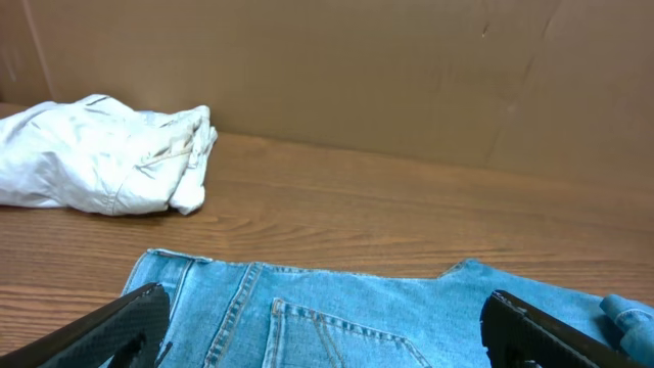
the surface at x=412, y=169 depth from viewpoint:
606 mm
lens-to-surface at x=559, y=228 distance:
508 mm
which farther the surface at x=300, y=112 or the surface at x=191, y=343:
The surface at x=300, y=112
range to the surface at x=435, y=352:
281 mm
